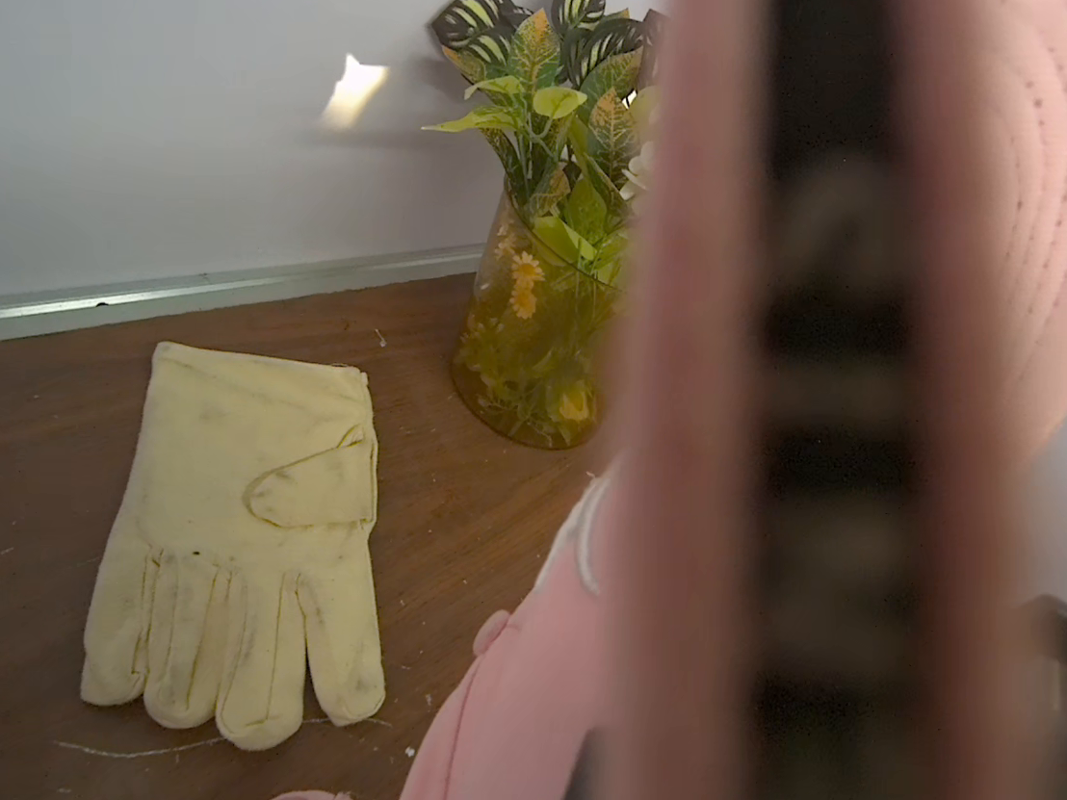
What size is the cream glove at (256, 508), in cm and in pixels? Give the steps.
Physical span ~ 22.6 cm
Opposite edges: (224, 735), (277, 360)
Apparent span = sqrt((277 - 224)**2 + (735 - 360)**2) = 379 px
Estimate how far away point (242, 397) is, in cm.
42.3
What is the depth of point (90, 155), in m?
0.386
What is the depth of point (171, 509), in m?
0.357
